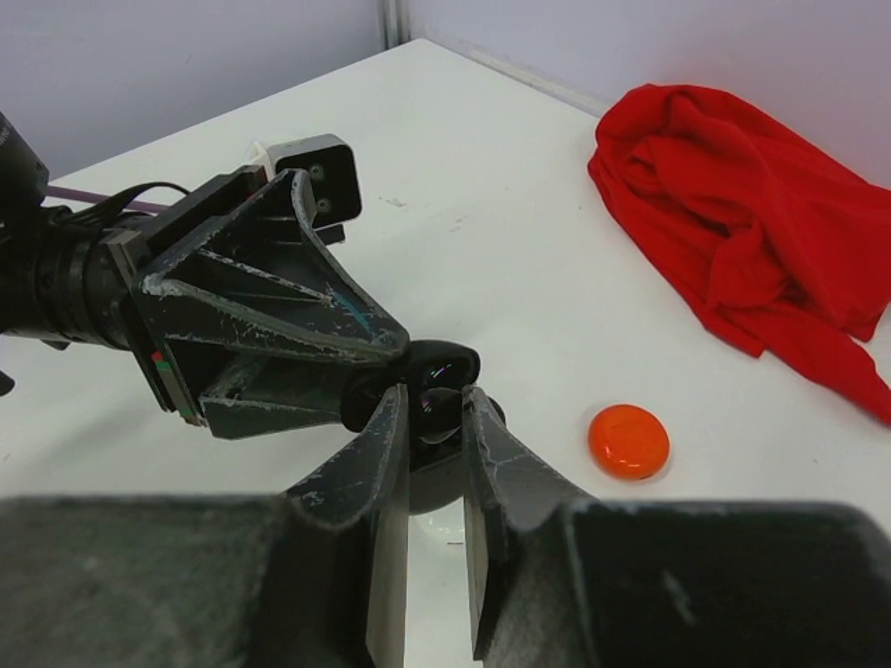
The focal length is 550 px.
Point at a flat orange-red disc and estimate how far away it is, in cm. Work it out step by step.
Location: (628, 440)
Edges: (588, 442), (670, 442)
Size in the image = 670 - 588 = 82 px
True size ≈ 4.9 cm
Depth = focal length * true size / size in the image = 550 * 4.9 / 82 = 32.9 cm
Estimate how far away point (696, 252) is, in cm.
42.8
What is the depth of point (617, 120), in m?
0.50
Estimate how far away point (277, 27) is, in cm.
65.3
